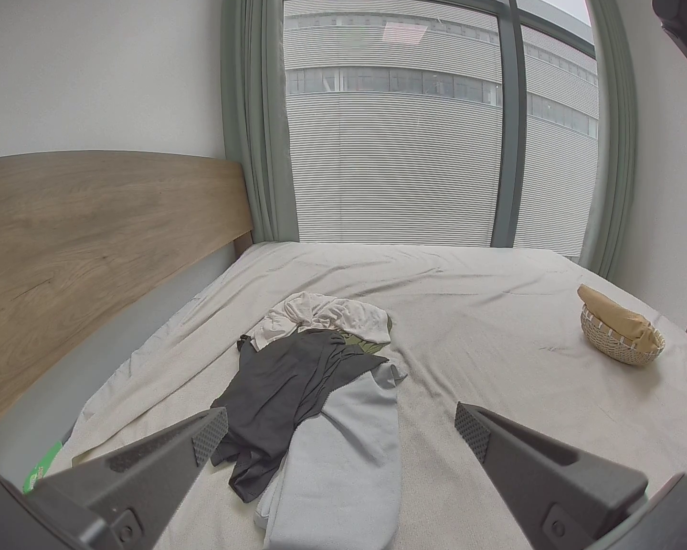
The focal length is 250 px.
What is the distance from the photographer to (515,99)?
1.14 metres

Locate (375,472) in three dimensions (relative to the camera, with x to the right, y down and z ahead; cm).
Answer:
(4.4, 26.1, 27.0)

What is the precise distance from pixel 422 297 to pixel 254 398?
58.1 cm

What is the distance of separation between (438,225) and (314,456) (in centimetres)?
148.5

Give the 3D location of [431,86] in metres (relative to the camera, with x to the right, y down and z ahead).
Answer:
(0.528, -1.124, 1.223)

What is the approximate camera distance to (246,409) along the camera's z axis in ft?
1.07

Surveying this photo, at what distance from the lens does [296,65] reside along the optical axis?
1.19 meters

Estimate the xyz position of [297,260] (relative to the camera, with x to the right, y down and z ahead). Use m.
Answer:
(-0.204, -0.064, 1.091)

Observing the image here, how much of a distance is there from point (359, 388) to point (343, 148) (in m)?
1.33

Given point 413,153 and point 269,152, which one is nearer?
point 269,152

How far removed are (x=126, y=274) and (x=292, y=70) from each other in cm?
141.5

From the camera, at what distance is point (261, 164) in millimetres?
1231

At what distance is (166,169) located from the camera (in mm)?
658

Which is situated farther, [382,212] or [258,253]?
[382,212]

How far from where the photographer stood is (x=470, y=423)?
80 mm

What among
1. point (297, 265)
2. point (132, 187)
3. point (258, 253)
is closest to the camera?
point (132, 187)

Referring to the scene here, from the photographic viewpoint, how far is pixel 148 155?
1.879 ft

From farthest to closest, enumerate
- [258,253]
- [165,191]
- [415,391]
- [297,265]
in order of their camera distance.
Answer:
[258,253]
[297,265]
[165,191]
[415,391]

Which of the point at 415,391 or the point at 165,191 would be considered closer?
the point at 415,391

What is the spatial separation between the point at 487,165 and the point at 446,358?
4.633 ft

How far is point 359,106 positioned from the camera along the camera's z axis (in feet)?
4.18

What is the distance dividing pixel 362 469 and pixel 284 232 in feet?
4.28

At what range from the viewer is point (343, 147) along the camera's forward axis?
135.2cm
